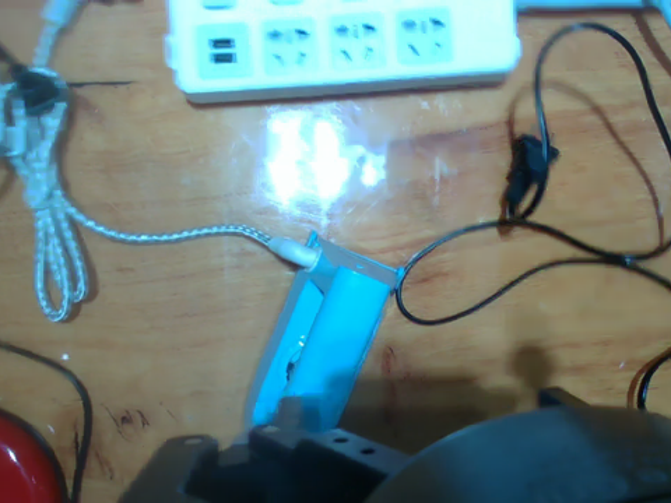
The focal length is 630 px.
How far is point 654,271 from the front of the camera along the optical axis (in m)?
0.432

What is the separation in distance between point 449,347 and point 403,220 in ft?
0.300

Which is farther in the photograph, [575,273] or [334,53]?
[575,273]

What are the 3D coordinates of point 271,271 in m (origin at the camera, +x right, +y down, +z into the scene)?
(-0.043, 0.014, 0.428)

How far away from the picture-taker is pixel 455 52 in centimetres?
39.8

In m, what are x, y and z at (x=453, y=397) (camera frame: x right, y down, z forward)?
(0.079, 0.099, 0.430)

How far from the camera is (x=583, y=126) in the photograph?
1.412ft

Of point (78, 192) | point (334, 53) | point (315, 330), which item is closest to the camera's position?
point (315, 330)

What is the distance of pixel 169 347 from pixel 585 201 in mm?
296

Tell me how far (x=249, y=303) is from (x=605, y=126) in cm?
26.6

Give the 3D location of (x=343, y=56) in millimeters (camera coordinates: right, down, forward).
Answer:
(5, -122, 396)

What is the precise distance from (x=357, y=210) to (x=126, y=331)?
0.178 metres

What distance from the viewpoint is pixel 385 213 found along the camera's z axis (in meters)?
0.428

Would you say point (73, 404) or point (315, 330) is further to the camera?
point (73, 404)

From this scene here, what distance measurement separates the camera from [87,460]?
428 millimetres

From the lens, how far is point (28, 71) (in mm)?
378

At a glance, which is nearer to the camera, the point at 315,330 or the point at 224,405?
the point at 315,330

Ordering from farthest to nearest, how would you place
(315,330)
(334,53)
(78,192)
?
(78,192) > (334,53) > (315,330)

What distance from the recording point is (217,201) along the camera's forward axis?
1.400ft

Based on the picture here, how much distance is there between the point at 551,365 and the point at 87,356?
12.38 inches

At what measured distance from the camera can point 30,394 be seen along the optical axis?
0.427 meters

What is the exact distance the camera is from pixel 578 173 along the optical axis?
16.96 inches

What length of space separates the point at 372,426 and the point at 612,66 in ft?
0.949
